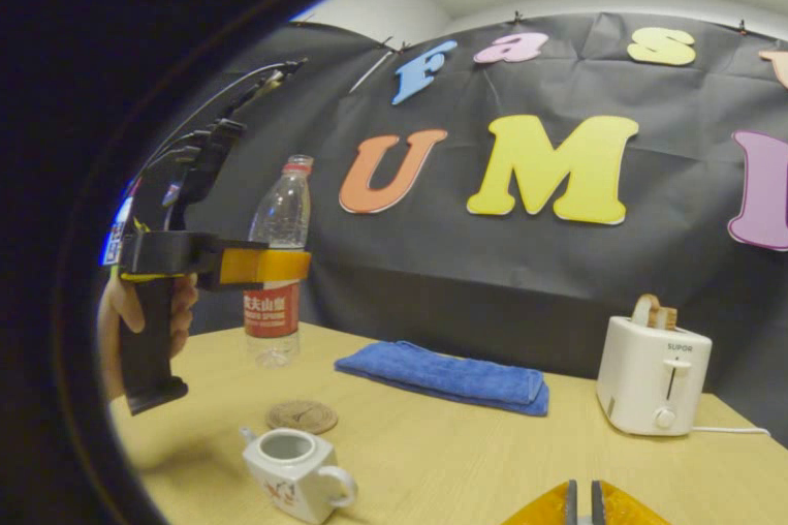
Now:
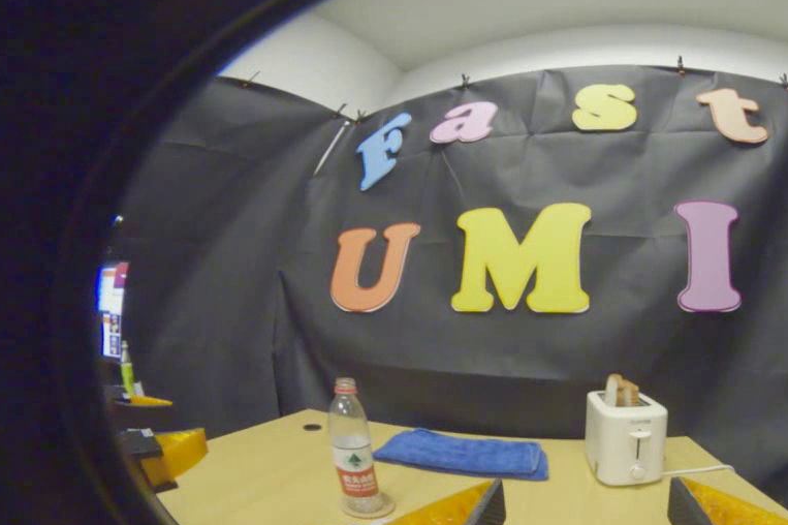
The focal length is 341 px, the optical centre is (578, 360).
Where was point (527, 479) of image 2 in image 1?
[519, 411]
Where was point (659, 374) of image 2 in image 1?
[694, 310]
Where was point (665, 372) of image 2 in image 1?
[701, 310]
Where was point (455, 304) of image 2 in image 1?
[471, 205]
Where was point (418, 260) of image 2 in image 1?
[439, 164]
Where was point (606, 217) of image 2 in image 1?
[655, 135]
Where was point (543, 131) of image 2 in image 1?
[595, 58]
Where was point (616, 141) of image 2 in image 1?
[671, 73]
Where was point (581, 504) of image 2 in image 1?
[584, 447]
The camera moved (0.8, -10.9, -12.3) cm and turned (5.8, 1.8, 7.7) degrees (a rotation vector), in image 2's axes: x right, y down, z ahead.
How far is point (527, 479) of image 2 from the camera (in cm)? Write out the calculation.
In image 1: (519, 411)
Lens distortion: too large to triangulate
Depth ≈ 59.5 cm
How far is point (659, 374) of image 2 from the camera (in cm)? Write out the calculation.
In image 1: (694, 310)
Lens distortion: too large to triangulate
Depth ≈ 77.7 cm
